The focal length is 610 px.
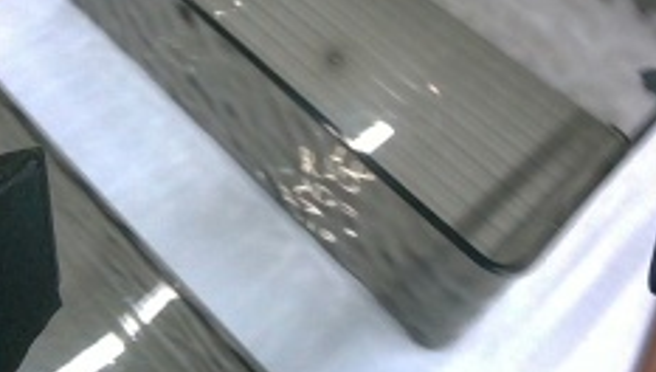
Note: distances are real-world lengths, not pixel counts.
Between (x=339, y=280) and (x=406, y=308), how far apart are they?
3.2 centimetres

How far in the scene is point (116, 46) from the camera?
0.29 metres

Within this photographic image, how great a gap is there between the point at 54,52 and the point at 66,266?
116 mm

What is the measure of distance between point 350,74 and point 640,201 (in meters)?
0.14

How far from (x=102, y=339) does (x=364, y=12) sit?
0.675ft

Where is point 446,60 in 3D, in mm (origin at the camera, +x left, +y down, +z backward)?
(-60, -64, -311)

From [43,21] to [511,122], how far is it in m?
0.24

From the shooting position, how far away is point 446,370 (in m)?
0.23

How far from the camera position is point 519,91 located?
1.002 feet

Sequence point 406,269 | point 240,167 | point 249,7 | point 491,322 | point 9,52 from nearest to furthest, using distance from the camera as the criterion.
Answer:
point 406,269
point 491,322
point 240,167
point 9,52
point 249,7

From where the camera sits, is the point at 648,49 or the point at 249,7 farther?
the point at 249,7

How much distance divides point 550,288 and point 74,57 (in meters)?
0.24

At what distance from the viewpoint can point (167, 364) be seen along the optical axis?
21.8cm

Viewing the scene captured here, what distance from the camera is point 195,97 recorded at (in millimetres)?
257

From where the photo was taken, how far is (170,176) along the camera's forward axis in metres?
0.26

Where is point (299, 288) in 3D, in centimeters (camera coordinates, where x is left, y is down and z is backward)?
(1.1, 4.0, -24.1)

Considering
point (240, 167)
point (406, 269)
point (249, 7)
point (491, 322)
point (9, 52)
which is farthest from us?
point (249, 7)

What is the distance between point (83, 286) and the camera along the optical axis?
0.23 meters

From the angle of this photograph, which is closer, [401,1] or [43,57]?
[43,57]

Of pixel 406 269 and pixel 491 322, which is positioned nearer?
pixel 406 269

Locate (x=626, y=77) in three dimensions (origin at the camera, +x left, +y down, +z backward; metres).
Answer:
(-0.135, -0.049, -0.280)

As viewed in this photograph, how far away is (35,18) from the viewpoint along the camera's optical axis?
11.70 inches

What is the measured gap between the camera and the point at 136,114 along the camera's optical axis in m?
0.28
